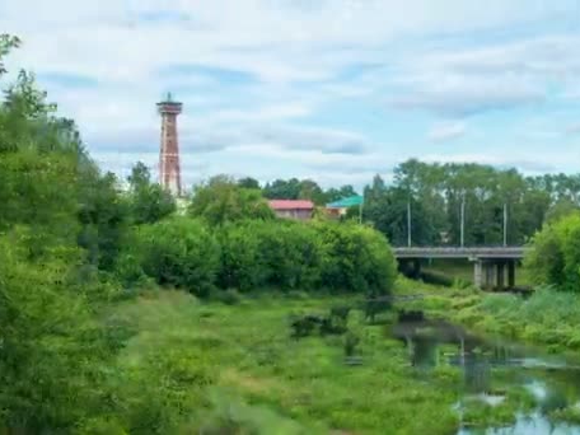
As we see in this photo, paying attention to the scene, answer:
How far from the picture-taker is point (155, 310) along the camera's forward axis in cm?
5254

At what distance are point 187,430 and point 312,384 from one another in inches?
541

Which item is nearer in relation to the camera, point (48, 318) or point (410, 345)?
point (48, 318)

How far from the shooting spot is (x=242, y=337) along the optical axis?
5003 cm

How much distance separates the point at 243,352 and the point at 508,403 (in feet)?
40.2

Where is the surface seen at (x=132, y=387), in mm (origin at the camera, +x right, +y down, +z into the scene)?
(-2813, 3043, 19000)

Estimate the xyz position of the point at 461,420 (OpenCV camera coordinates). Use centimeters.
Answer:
(522, 619, 3204)

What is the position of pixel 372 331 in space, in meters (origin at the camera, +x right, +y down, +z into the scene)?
(4.52, 6.27, 58.02)

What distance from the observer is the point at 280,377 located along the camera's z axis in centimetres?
3775

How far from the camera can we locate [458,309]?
74.8 m

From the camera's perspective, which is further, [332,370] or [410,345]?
[410,345]

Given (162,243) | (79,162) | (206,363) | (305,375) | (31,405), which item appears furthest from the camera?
(162,243)

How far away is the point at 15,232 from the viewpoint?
55.0 ft

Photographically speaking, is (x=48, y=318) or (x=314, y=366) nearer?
(x=48, y=318)

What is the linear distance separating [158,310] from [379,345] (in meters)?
11.2

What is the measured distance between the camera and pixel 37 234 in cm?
1864

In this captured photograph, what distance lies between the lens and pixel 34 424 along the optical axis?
1585 centimetres

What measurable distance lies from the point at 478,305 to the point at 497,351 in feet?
72.5

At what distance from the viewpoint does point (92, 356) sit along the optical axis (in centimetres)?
1761

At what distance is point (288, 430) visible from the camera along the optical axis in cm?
2656

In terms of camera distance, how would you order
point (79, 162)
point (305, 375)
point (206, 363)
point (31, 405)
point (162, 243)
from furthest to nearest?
point (162, 243), point (79, 162), point (305, 375), point (206, 363), point (31, 405)

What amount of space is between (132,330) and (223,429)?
35.2ft

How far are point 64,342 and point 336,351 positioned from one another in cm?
3083
